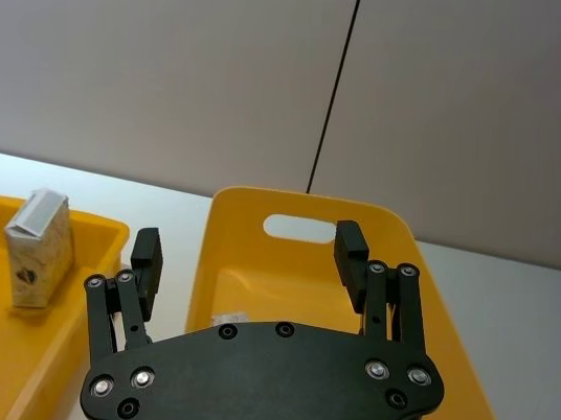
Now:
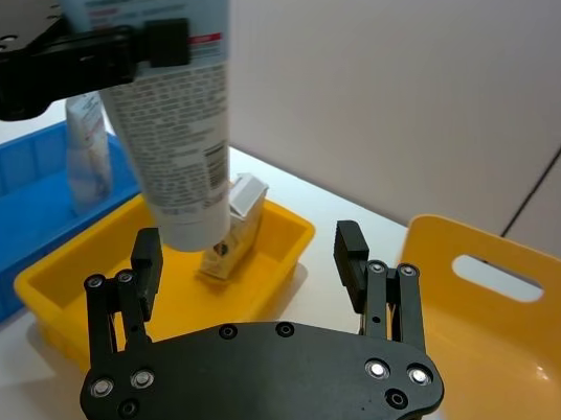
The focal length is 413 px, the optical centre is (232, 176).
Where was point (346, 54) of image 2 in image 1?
[131, 45]
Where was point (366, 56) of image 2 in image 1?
[150, 45]
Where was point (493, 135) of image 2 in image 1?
[278, 101]
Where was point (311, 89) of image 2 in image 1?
[106, 85]
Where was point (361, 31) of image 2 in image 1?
[138, 20]
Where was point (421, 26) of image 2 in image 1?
[191, 9]
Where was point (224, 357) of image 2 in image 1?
on the gripper
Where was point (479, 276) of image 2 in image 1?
[297, 229]
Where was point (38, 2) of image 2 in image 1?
out of view
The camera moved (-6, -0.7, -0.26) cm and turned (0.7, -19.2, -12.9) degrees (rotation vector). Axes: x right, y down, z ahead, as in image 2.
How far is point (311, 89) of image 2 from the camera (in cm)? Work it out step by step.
Same point in image 1: (106, 85)
Lens distortion: small
With the camera's turn undone = (106, 85) rotated by (-0.7, 19.2, 12.9) degrees = (269, 84)
Shift in x = 269 - 311 = -42 px
Pixels from centre = 269 - 232 = 37 px
Depth = (focal length * move right - pixels from centre * move ahead) / shift = (413 * (-6) - 37 * (-0.26)) / (-42) = (-2478 - (-9.62)) / (-42) = -2468.38 / (-42) = 58.8 cm
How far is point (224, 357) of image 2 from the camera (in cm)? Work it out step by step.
Same point in image 1: it moves with the camera, so can't triangulate
Depth by eye ≈ 10.9 cm
